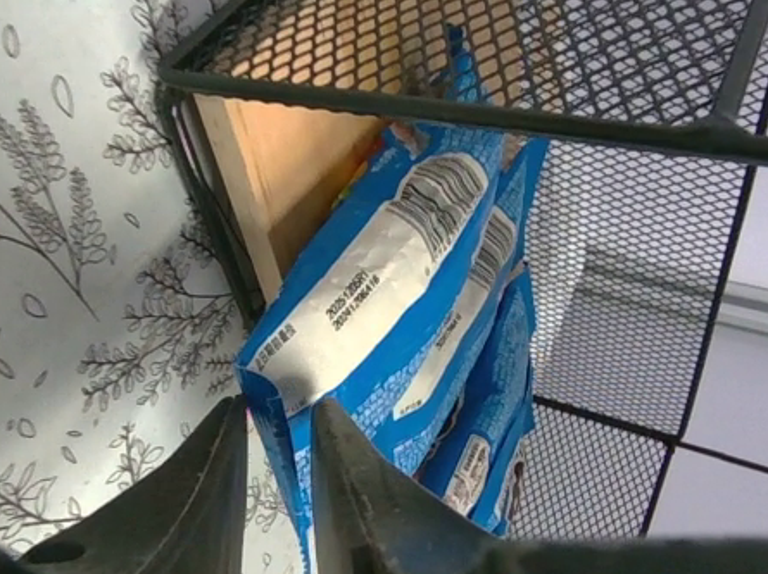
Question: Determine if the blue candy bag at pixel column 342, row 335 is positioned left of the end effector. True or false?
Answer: false

